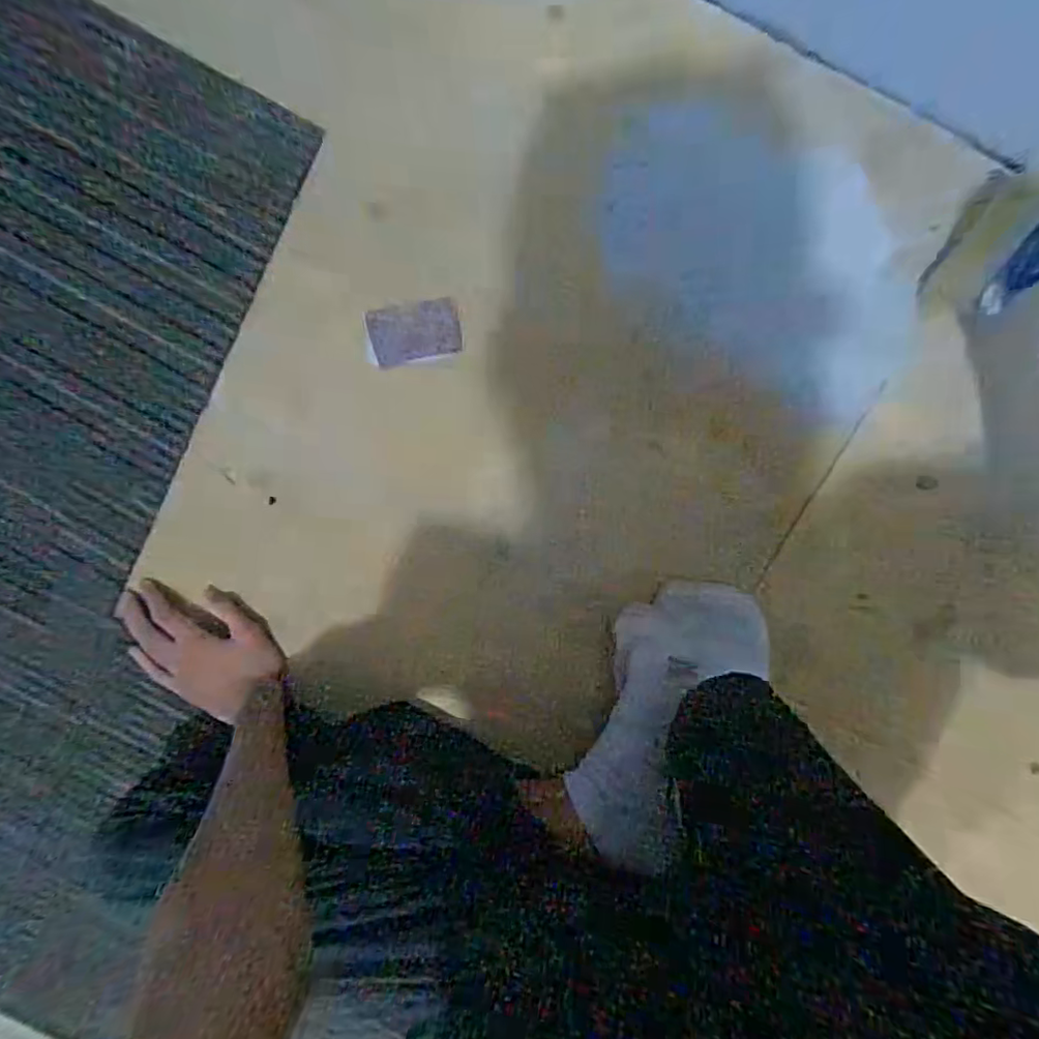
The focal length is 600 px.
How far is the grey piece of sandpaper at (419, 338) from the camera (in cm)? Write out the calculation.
Endpoints: (366, 341), (460, 322)
Real span ≈ 8.3 cm
Apparent span = √((460 - 366)² + (341 - 322)²) = 96 px
Depth = focal length · real span / apparent span = 600 · 8.3 / 96 = 51.9 cm
